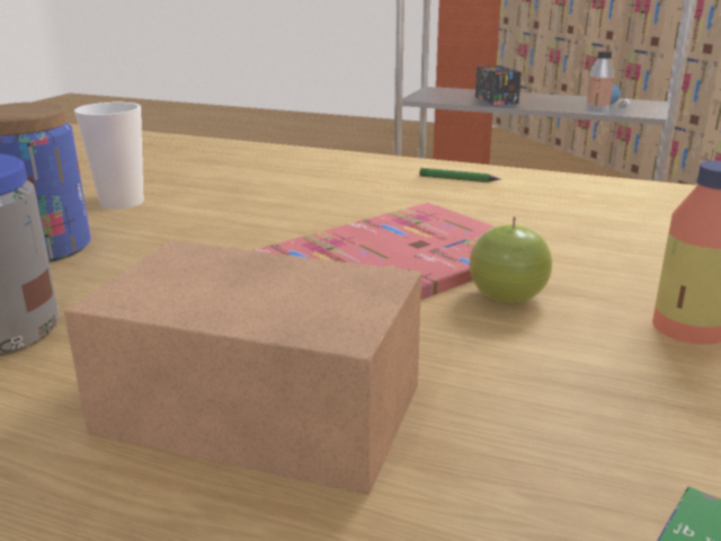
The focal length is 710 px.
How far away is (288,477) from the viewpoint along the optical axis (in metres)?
0.401

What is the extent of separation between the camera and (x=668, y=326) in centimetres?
54.4

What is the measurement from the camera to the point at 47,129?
2.108 ft

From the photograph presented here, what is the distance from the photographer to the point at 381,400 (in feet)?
1.270

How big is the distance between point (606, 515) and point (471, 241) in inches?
13.98

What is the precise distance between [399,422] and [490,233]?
0.207 meters

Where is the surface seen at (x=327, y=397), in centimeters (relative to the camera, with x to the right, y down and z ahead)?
(-1.7, 6.6, 37.0)

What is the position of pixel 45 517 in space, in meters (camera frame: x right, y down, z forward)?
(-0.165, 0.130, 0.374)

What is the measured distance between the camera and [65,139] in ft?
2.164

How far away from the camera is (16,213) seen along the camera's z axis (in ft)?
1.633

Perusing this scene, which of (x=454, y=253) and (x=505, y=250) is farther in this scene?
(x=454, y=253)

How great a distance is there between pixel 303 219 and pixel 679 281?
1.325 feet

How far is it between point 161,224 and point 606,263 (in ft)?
1.518

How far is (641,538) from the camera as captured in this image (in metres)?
0.359

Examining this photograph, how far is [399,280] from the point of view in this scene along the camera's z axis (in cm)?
43.9

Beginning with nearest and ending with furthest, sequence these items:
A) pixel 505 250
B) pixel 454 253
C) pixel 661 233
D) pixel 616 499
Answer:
pixel 616 499 < pixel 505 250 < pixel 454 253 < pixel 661 233

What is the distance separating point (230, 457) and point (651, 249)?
0.486 meters

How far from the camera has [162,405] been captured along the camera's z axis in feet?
1.341

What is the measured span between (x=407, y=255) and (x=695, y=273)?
24.7cm

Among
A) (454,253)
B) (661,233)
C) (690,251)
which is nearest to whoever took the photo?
(690,251)

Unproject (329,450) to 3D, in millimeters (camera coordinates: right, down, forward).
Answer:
(-17, 97, 384)

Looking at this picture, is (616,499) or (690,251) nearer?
(616,499)
